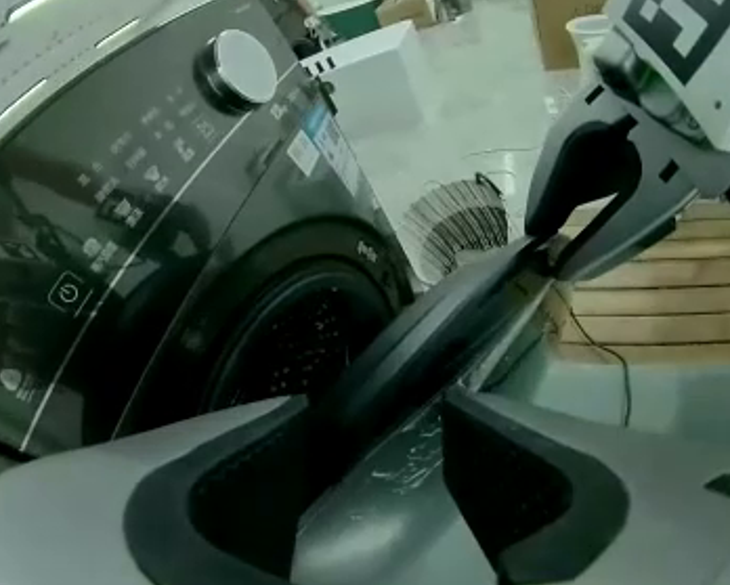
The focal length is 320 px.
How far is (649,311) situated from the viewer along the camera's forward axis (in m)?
0.82

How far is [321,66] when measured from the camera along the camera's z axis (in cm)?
199.7

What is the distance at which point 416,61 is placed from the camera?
2.05m

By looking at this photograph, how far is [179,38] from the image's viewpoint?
159 millimetres

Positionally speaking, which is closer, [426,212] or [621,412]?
[621,412]

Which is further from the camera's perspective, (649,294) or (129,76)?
(649,294)

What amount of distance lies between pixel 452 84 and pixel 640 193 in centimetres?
292.4

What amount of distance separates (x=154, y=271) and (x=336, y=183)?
211 mm

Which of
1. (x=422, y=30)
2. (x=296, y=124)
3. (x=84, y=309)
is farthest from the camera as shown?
(x=422, y=30)

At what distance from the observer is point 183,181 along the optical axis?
0.18m

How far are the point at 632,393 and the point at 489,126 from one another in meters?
1.81

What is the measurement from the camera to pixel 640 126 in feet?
0.41

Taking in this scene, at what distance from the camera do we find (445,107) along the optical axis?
2198mm

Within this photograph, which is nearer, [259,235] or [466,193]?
[259,235]

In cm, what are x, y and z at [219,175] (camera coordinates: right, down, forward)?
(-10.3, -8.0, 20.1)

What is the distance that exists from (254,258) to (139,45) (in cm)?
17.0

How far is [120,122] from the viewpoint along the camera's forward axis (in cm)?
13.9

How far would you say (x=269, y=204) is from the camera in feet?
0.81

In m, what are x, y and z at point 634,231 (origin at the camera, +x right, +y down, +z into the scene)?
(0.147, -0.028, 0.140)

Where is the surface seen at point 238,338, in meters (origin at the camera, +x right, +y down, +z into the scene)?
(-0.096, 0.036, 0.235)

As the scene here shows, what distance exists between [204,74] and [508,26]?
415.4 cm

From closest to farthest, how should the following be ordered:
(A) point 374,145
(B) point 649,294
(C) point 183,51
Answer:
1. (C) point 183,51
2. (B) point 649,294
3. (A) point 374,145

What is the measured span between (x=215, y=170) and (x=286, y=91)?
0.391 ft
